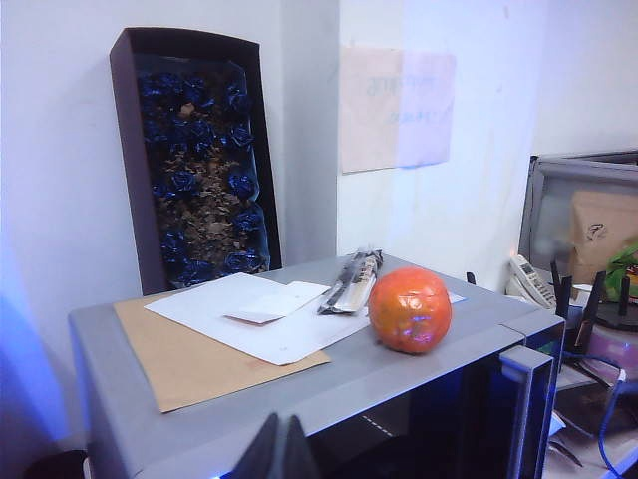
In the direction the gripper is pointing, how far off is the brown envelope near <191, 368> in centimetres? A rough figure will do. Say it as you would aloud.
Twenty-two centimetres
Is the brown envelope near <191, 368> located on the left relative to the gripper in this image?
Yes
